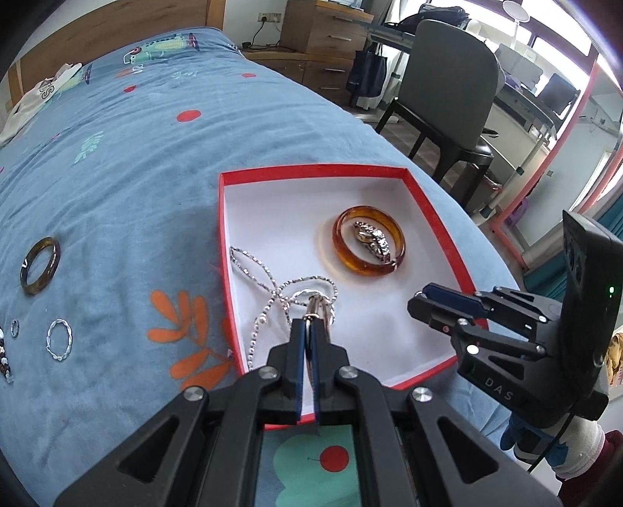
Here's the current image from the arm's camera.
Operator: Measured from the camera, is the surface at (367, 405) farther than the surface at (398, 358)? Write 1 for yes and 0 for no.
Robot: 0
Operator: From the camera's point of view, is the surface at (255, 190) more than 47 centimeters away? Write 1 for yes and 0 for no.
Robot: 0
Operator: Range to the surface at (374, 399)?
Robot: Maybe 6.3 centimeters.
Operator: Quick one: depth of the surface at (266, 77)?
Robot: 49.9 centimeters, roughly.
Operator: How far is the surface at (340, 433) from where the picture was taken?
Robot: The depth is 14.0 centimeters.
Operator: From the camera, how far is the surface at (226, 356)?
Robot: 15.7 centimeters.
